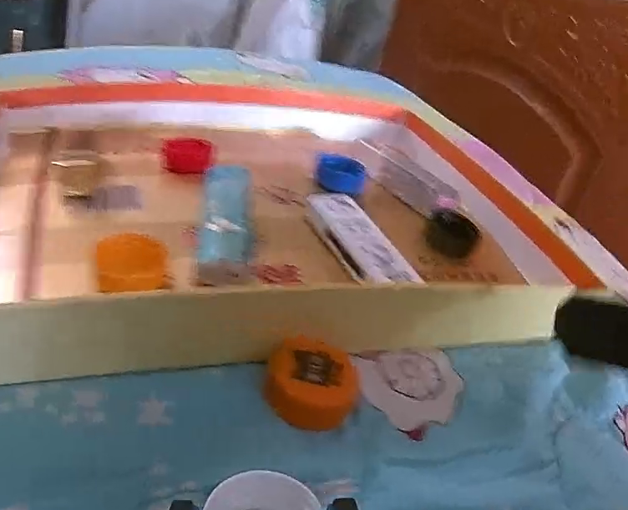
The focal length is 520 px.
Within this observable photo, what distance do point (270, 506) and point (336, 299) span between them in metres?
0.074

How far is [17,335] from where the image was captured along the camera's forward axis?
130 mm

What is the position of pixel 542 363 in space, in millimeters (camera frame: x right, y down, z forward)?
(106, 45, 216)

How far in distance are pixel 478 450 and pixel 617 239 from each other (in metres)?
0.599

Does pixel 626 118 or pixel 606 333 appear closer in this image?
pixel 606 333

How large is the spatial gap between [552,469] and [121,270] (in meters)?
0.178

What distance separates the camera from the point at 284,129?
372mm

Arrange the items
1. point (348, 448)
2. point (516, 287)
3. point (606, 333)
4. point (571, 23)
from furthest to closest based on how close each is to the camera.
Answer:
point (571, 23), point (516, 287), point (348, 448), point (606, 333)

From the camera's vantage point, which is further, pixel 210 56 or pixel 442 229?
pixel 210 56

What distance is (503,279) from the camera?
0.887 ft

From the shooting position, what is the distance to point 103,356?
0.147 meters

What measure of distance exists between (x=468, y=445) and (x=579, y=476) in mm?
51

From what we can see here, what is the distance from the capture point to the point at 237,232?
21.4 centimetres

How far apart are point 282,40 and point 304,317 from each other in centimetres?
144.7

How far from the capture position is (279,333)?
16.9 centimetres

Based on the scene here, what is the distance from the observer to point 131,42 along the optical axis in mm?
1887

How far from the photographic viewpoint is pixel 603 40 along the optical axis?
2.039 ft

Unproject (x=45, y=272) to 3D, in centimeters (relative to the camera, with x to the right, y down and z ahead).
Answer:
(-10.6, 0.3, 18.6)

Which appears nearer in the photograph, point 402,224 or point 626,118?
point 402,224

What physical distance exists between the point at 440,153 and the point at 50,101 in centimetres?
26.7

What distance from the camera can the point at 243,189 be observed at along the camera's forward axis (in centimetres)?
24.5

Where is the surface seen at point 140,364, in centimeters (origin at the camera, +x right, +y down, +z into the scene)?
(-5.5, 3.4, 15.4)

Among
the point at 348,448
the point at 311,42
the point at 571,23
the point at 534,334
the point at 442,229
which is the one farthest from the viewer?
the point at 311,42
